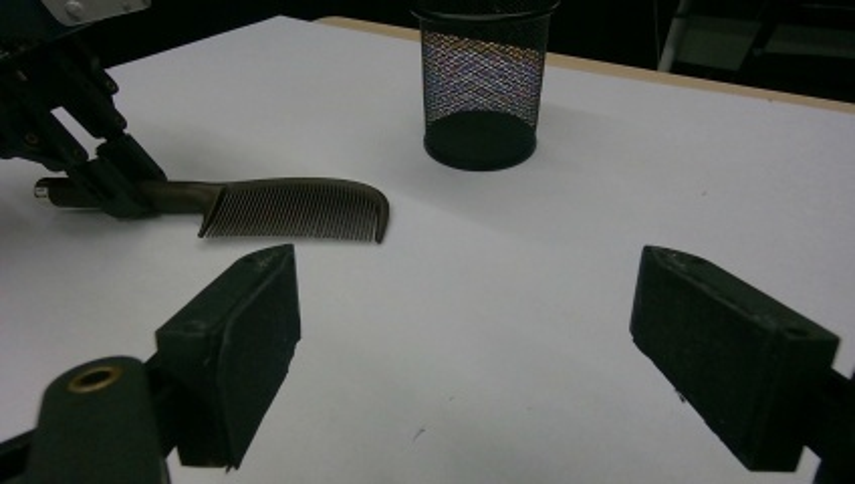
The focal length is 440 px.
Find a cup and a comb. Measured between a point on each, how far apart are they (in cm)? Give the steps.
Cup: pixel (484, 37), depth ≈ 24.1 cm
Comb: pixel (277, 206), depth ≈ 26.8 cm
Offset in the image plane ≈ 15.4 cm
Depth offset = 26.8 - 24.1 = 2.7 cm
Total distance = sqrt(offset in the image plane^2 + depth offset^2) = sqrt(15.4^2 + 2.7^2) = 15.6 cm
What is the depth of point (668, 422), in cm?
16.5
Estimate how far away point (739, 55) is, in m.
1.363
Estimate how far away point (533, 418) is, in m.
0.168
